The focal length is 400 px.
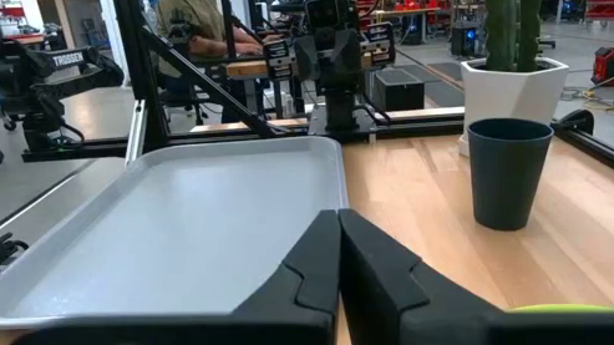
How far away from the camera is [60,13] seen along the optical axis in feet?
14.56

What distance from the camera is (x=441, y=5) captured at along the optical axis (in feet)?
17.27

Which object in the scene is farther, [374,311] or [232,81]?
[232,81]

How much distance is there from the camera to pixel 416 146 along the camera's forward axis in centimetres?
72.4

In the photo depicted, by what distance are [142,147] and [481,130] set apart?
0.59m

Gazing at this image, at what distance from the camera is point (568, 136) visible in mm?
696

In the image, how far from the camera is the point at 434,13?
531.0 cm

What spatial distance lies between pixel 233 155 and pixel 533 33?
0.52 meters

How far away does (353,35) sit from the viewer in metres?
0.55

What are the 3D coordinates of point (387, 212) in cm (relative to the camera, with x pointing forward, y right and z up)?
(50.6, 10.1, -4.9)

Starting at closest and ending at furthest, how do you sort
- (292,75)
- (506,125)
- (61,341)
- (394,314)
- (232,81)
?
1. (61,341)
2. (394,314)
3. (506,125)
4. (292,75)
5. (232,81)

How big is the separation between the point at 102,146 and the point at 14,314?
1.565 feet

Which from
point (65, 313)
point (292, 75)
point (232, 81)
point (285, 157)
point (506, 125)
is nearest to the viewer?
point (65, 313)

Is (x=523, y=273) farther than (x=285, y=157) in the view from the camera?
No

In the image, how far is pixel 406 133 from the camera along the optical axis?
772 millimetres

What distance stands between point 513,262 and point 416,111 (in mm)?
535

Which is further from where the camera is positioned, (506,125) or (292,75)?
(292,75)

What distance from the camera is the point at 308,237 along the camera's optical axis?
0.287 ft

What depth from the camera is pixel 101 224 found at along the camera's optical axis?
1.724 feet

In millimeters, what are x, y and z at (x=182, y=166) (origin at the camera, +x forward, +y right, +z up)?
(708, -219, 11)

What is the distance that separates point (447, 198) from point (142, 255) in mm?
378

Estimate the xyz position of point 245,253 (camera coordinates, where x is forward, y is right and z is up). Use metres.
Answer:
(0.439, -0.066, -0.087)

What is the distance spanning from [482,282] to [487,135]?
0.18 m
